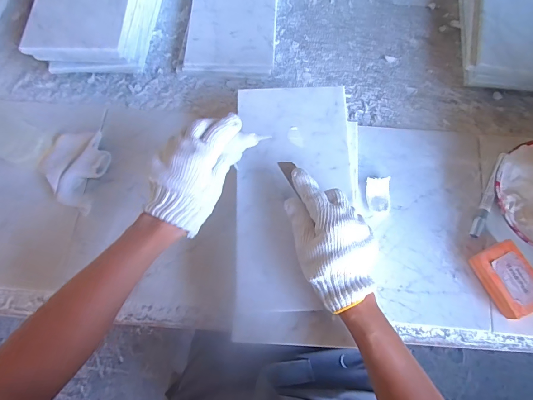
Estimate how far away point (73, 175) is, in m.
0.486
